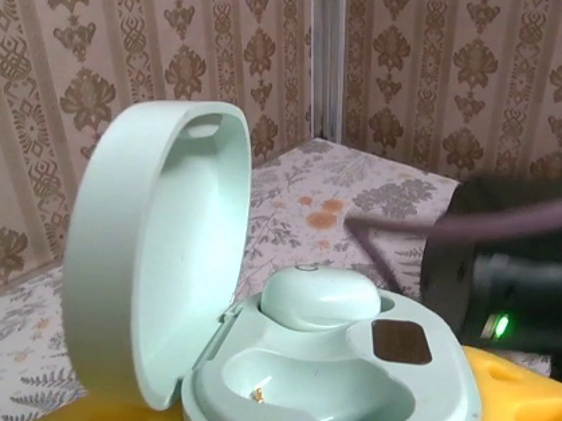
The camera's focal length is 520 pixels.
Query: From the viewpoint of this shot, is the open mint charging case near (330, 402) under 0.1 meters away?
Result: Yes.
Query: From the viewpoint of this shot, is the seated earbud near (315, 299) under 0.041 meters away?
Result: No.
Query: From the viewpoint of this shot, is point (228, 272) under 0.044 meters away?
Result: No.
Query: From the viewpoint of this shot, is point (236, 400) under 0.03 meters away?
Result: No.
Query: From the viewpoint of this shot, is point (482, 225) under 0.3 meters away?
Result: Yes.
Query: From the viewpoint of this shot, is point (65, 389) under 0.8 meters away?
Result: Yes.
